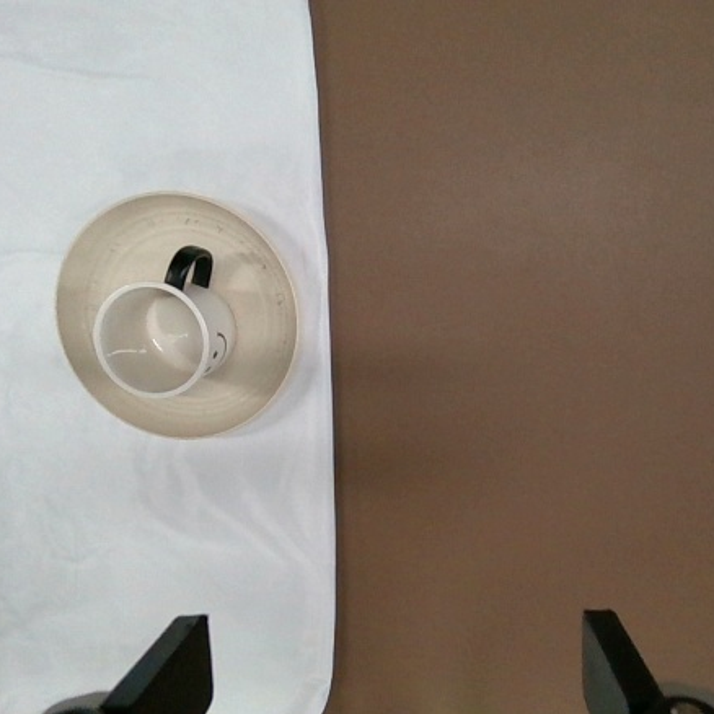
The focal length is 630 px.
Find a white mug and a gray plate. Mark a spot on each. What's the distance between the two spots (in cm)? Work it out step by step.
White mug: at (162, 339), depth ≈ 59.8 cm
Gray plate: at (260, 379), depth ≈ 60.3 cm
Difference across the image ≈ 9.9 cm
Depth difference = 60.3 - 59.8 = 0.5 cm
Straight-line distance = √(difference across the image² + depth difference²) = √(9.9² + 0.5²) = 9.9 cm
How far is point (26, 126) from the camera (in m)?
0.57
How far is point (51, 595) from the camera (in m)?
0.66
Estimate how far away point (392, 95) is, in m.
0.56
